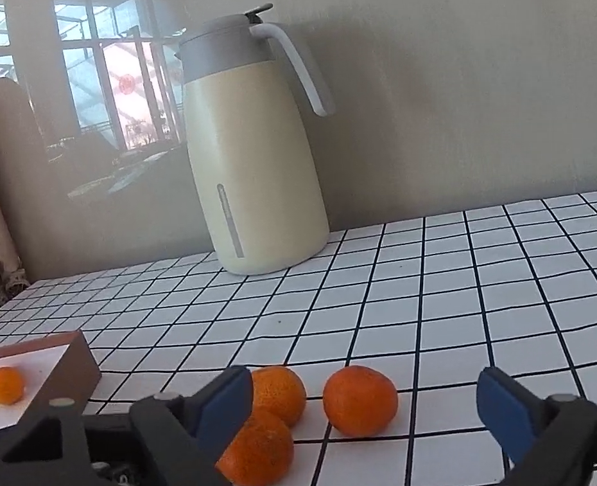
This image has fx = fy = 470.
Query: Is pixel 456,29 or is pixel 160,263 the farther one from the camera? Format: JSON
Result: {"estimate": "pixel 160,263"}
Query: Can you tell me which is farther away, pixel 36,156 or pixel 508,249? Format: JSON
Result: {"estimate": "pixel 36,156"}
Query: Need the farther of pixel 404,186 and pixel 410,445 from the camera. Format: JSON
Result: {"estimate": "pixel 404,186"}
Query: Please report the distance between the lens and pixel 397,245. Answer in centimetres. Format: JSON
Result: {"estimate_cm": 48.8}
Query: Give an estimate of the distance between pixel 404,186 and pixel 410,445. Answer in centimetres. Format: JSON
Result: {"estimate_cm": 39.4}
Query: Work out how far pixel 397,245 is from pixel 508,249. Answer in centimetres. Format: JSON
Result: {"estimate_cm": 12.0}
